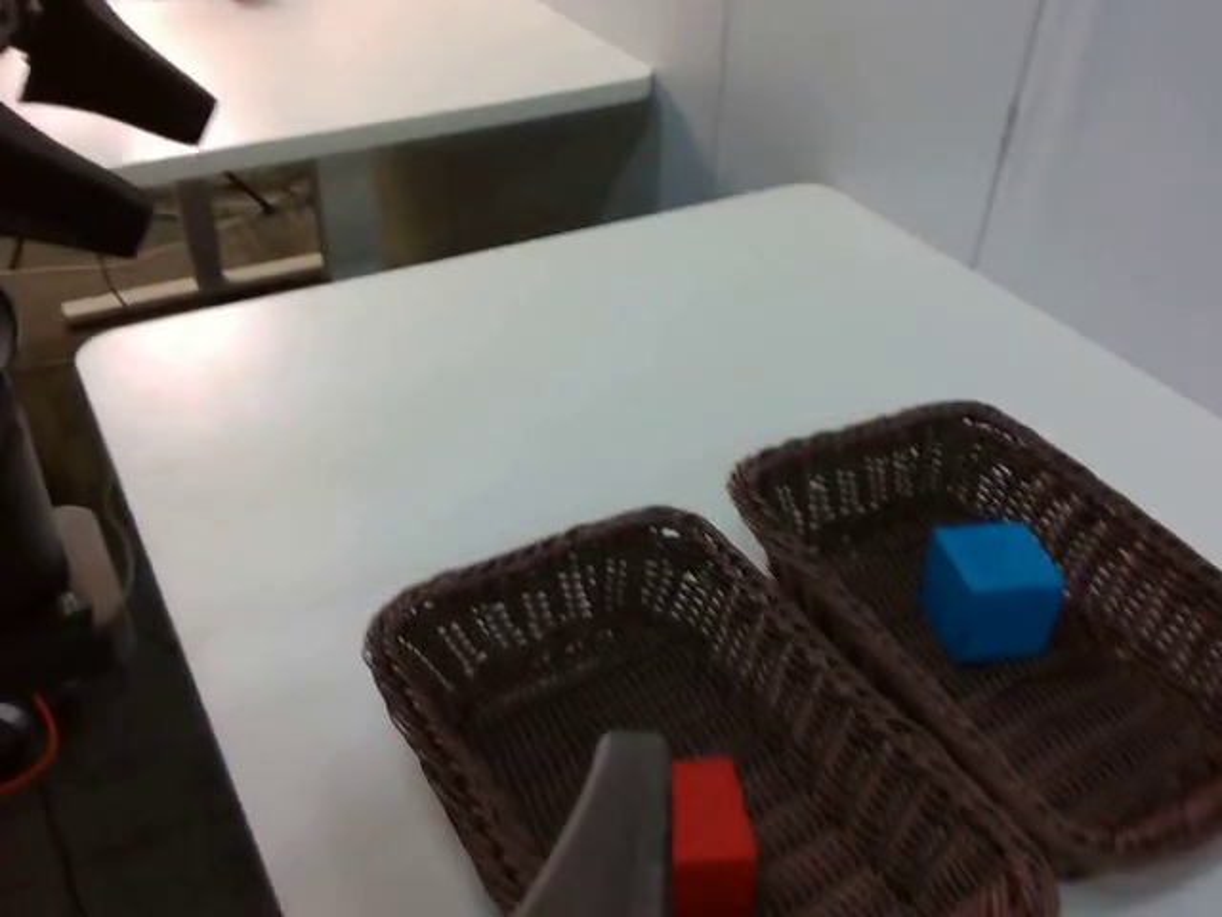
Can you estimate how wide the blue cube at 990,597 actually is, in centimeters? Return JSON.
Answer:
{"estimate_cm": 7.3}
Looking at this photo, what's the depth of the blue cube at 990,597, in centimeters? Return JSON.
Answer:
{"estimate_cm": 57.2}
